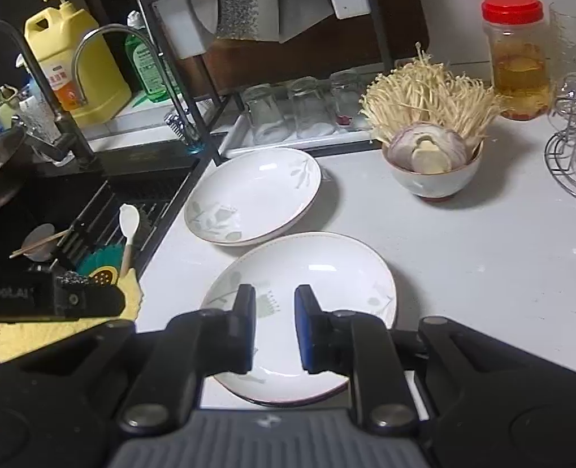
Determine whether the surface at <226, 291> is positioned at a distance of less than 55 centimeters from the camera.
yes
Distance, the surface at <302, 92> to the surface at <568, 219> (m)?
0.408 meters
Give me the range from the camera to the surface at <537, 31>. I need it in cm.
44.5 centimeters
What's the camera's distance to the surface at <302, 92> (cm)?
59.6 centimeters
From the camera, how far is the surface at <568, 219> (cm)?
38.5 centimeters
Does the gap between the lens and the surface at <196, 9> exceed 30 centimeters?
yes
